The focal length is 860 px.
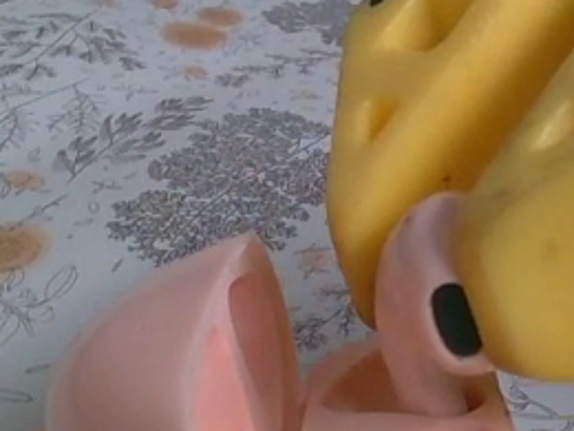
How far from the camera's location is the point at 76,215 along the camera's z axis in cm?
37.0

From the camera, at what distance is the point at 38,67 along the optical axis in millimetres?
483

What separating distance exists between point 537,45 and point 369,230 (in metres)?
0.028

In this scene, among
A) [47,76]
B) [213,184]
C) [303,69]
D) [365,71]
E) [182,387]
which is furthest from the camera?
[303,69]

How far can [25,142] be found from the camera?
414mm

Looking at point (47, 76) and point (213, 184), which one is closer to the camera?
point (213, 184)

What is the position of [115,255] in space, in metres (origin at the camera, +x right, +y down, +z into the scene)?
(-0.066, 0.016, 0.349)

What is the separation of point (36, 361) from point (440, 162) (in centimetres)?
24.0

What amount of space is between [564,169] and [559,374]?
0.017 meters

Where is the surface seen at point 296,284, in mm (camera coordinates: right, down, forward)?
(5, 27, 346)

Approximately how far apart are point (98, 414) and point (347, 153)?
1.39 inches

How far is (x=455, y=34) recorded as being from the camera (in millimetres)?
86

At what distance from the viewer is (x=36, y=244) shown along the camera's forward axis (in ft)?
1.150

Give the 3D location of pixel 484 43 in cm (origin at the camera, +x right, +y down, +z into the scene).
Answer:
(1.9, -1.7, 8.3)

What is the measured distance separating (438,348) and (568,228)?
0.015 metres

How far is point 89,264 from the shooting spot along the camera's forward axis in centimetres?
34.3

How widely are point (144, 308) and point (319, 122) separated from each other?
40.5 cm

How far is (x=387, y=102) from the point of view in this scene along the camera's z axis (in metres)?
0.086

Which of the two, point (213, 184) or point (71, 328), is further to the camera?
point (213, 184)

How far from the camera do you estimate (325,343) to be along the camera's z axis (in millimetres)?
317

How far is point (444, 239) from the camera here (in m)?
0.066

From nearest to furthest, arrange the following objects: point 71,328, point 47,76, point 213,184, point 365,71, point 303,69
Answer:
1. point 365,71
2. point 71,328
3. point 213,184
4. point 47,76
5. point 303,69

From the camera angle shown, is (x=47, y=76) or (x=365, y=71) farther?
(x=47, y=76)
